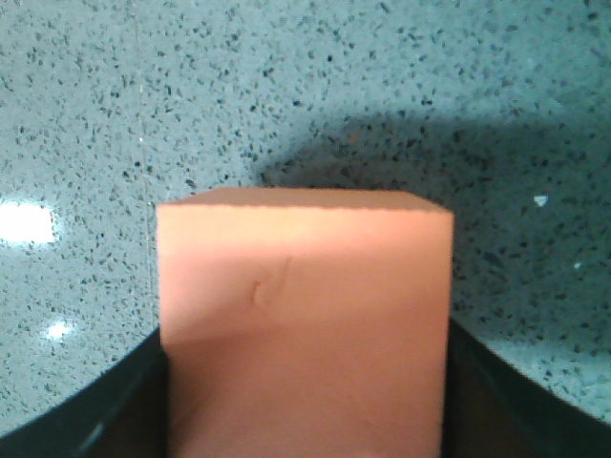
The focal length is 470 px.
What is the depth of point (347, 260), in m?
0.09
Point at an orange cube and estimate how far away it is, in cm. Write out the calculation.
Position in the image: (304, 323)
Edges: (160, 322), (448, 322)
Span in pixels = 448 - 160 = 288 px
Physical span ≈ 5.8 cm
Distance from the camera = focal length × physical span / span in pixels = 470 × 5.8 / 288 = 9.5 cm
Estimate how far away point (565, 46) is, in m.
0.13
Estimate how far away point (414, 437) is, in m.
0.10
